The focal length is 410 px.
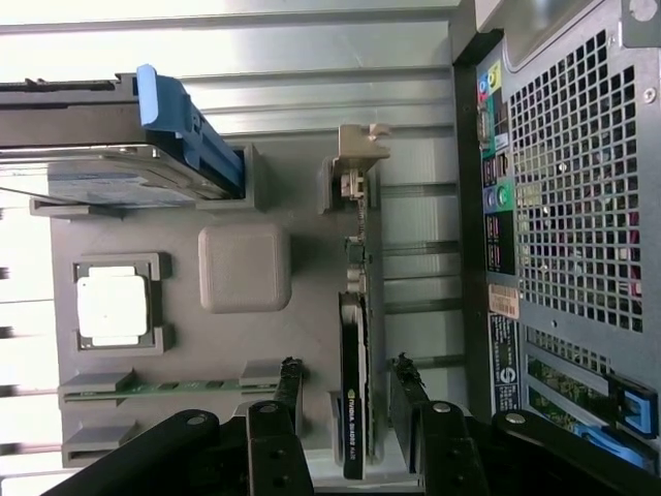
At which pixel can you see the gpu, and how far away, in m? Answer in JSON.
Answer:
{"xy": [353, 341], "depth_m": 0.197}

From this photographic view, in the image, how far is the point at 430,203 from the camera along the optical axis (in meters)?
0.278

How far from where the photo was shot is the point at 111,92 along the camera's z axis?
119 millimetres

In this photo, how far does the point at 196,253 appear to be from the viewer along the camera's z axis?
0.267 metres

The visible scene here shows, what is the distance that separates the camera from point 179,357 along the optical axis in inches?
10.59

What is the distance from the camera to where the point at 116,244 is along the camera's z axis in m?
0.265

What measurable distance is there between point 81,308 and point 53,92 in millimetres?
171

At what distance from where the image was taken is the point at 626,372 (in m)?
0.147

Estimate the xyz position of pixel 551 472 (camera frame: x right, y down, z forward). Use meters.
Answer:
(0.047, 0.047, 0.086)

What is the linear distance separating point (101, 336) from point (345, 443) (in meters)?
0.164

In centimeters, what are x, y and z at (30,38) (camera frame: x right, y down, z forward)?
(-20.1, -14.4, 27.0)

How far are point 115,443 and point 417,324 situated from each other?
0.206 metres

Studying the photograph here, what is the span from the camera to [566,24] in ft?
0.558

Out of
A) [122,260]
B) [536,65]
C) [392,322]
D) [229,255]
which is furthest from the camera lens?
[392,322]

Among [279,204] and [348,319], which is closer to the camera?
[348,319]

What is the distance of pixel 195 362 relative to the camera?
0.270 metres

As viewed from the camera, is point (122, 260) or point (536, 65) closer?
point (536, 65)

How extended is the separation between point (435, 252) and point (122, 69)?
245 mm
